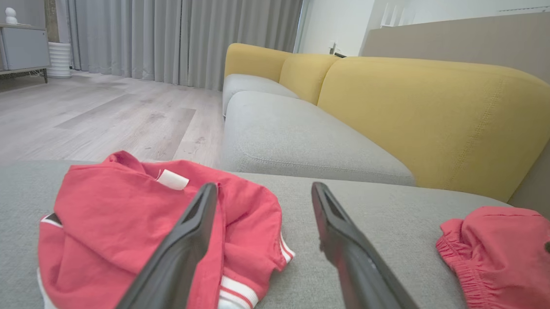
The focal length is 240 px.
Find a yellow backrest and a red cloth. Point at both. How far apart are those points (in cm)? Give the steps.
Yellow backrest: at (460, 116), depth ≈ 65.9 cm
Red cloth: at (118, 210), depth ≈ 19.0 cm
Gap across the image ≈ 70.2 cm
Depth gap = 65.9 − 19.0 = 46.9 cm
Straight-line distance = √(gap across the image² + depth gap²) = √(70.2² + 46.9²) = 84.4 cm
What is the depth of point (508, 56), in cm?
80.0
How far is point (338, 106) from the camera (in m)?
1.334
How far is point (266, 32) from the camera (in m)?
3.162
